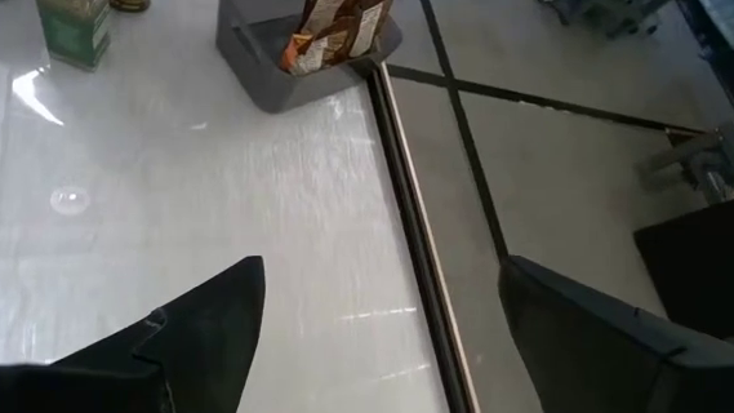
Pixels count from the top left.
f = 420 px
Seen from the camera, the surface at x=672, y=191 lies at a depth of 2721mm.
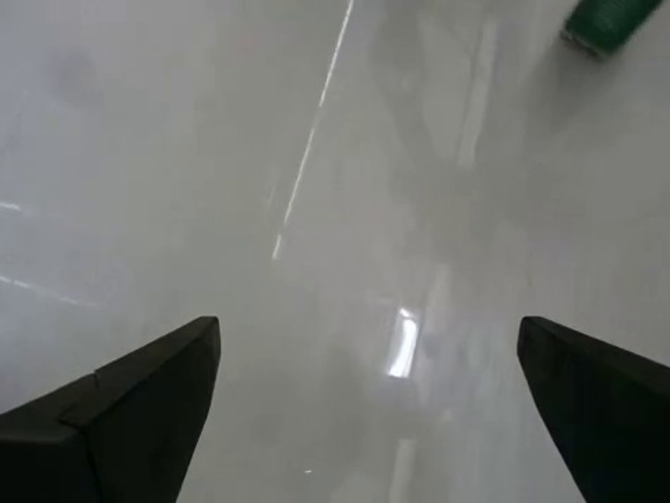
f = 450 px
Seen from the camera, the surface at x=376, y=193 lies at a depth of 296mm.
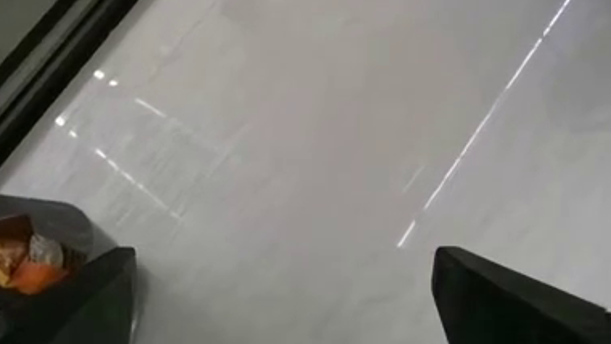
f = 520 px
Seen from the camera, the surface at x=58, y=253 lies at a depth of 265mm.
